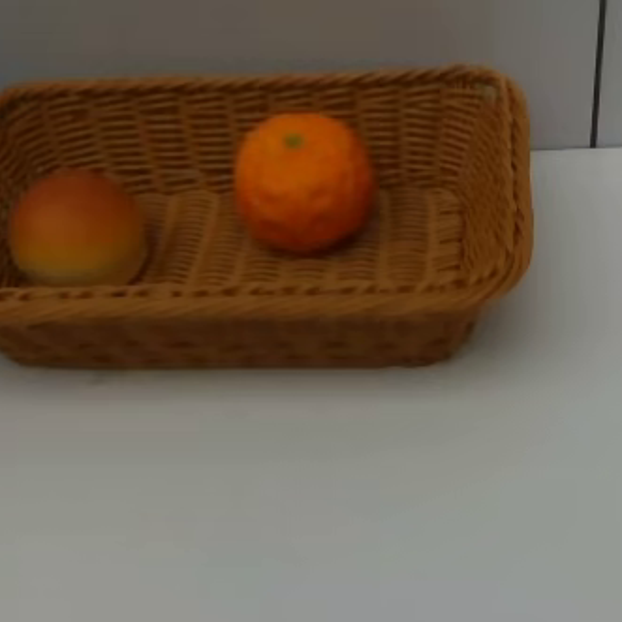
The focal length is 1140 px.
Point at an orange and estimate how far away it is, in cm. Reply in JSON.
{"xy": [301, 177], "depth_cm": 56.0}
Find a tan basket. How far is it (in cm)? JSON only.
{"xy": [399, 297], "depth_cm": 48.9}
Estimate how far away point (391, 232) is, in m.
0.612
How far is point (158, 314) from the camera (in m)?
0.496
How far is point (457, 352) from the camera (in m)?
0.553
